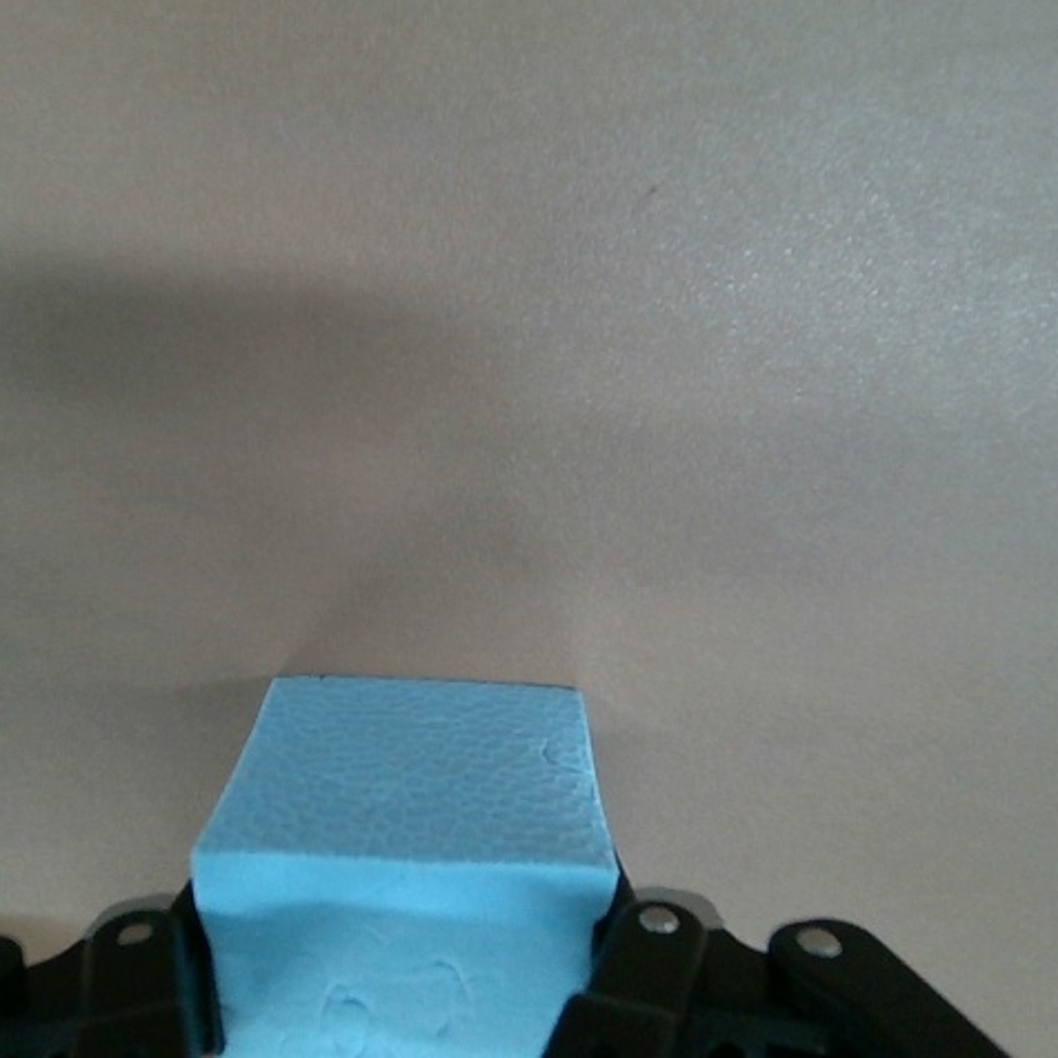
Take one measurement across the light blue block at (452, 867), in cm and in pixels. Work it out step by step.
Real span ≈ 6.0 cm
Endpoints: (194, 867), (616, 867)
Apparent span = 616 - 194 = 422 px
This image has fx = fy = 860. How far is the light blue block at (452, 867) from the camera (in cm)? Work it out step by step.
Distance = focal length * real span / apparent span = 860 * 6.0 / 422 = 12.2 cm
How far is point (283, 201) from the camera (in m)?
0.147
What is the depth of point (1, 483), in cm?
15.8
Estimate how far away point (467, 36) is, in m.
0.140
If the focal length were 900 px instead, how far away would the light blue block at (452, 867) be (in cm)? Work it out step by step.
Distance = focal length * real span / apparent span = 900 * 6.0 / 422 = 12.8 cm
